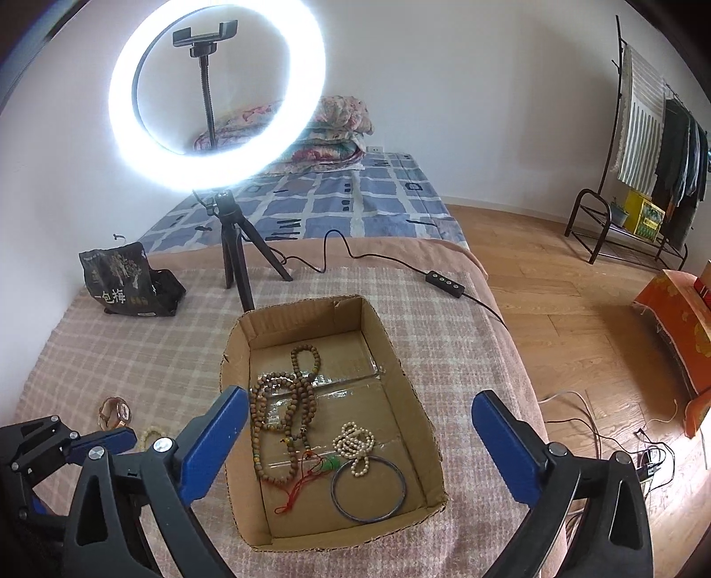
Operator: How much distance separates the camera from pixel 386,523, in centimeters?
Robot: ~17.0 centimeters.
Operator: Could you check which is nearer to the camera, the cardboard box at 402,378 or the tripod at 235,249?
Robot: The cardboard box.
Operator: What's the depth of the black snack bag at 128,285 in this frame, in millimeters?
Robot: ~363 millimeters.
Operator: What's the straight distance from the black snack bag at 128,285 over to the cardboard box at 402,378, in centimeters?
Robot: ~47.2 centimeters.
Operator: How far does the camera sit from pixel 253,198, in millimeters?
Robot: ~832 millimeters.
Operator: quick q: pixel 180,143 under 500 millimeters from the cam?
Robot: No.
